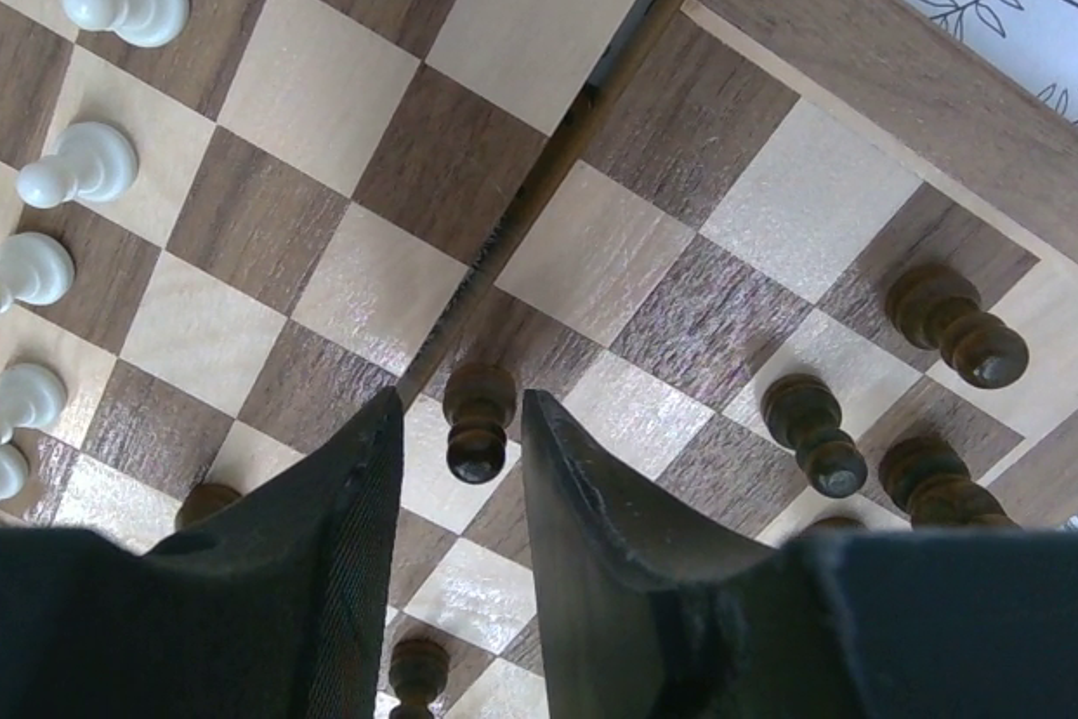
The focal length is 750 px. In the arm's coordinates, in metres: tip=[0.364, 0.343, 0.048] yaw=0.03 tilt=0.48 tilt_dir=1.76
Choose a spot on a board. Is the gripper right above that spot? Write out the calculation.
Board: pixel (657, 228)
Going straight down, the gripper lands at: (463, 403)
Offset right in the image ≈ 0.037 m
Offset up in the image ≈ 0.032 m
Image right, in the arm's axes = (cos(yaw), sin(yaw)) = (cos(0.03), sin(0.03)) = (1.000, 0.030)
Image up, in the arm's axes = (-sin(yaw), cos(yaw)) = (-0.030, 1.000)
Move = offset right * image right + offset up * image up = 0.037 * (1.000, 0.030) + 0.032 * (-0.030, 1.000) = (0.036, 0.033) m
Goal = tip + move = (0.364, 0.343) + (0.036, 0.033) = (0.400, 0.376) m
Distance to move = sqrt(0.036^2 + 0.033^2) = 0.049 m
Lined up (within 0.02 m)? 0.049 >= 0.02, so no
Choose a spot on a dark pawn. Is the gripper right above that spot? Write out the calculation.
Dark pawn: pixel (933, 303)
Going straight down, the gripper lands at: (463, 403)
Offset right in the image ≈ 0.089 m
Offset up in the image ≈ 0.021 m
Image right, in the arm's axes = (cos(yaw), sin(yaw)) = (cos(0.03), sin(0.03)) = (1.000, 0.030)
Image up, in the arm's axes = (-sin(yaw), cos(yaw)) = (-0.030, 1.000)
Move = offset right * image right + offset up * image up = 0.089 * (1.000, 0.030) + 0.021 * (-0.030, 1.000) = (0.088, 0.024) m
Goal = tip + move = (0.364, 0.343) + (0.088, 0.024) = (0.452, 0.367) m
Distance to move = sqrt(0.088^2 + 0.024^2) = 0.091 m
Lined up (within 0.02 m)? 0.091 >= 0.02, so no
